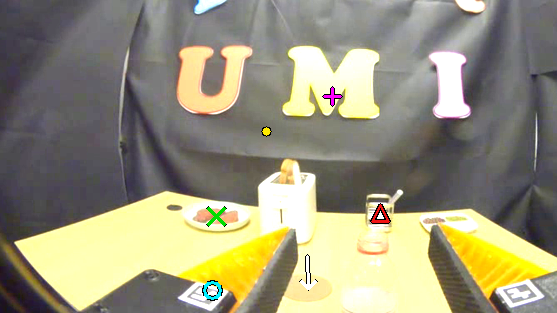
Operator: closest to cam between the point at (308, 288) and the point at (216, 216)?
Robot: point at (308, 288)
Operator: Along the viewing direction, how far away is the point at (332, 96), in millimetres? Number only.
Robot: 933
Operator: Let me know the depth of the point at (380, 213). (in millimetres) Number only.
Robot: 651
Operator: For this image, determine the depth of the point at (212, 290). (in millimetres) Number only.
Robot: 84
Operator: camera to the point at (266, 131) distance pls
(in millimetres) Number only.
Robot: 969
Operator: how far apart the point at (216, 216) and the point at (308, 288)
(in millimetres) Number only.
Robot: 391
